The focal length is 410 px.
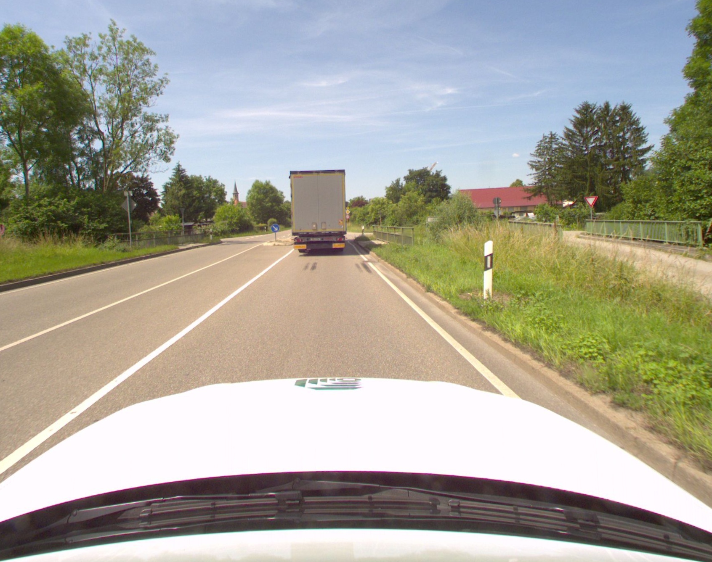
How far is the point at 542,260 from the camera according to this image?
345 inches

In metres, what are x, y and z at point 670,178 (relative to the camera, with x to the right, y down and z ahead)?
(14.38, -4.80, 19.67)

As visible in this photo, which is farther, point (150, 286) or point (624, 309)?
point (150, 286)

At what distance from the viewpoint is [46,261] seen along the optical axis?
13.2m

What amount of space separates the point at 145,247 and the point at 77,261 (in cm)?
744

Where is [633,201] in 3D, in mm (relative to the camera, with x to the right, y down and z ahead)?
(14903, -4343, 23122)

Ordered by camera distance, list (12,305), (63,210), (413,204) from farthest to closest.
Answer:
(413,204)
(63,210)
(12,305)

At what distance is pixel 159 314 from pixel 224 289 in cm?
260

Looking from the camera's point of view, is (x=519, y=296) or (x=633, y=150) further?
(x=633, y=150)

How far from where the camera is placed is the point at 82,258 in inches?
579

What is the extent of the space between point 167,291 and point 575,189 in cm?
8854

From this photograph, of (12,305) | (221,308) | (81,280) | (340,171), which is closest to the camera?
(221,308)

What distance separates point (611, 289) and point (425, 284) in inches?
127

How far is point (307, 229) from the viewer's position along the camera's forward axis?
18.3 metres

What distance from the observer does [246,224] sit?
2324 inches

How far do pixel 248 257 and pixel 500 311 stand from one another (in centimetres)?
1479

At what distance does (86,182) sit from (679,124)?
4266 cm

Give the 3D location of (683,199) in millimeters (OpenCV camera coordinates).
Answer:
(13449, -3455, 17840)

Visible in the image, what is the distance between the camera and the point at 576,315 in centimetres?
557

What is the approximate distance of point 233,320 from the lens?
6.69 metres

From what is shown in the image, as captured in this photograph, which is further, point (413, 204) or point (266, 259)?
point (413, 204)

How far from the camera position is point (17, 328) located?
241 inches

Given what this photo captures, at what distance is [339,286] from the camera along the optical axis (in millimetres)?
10046
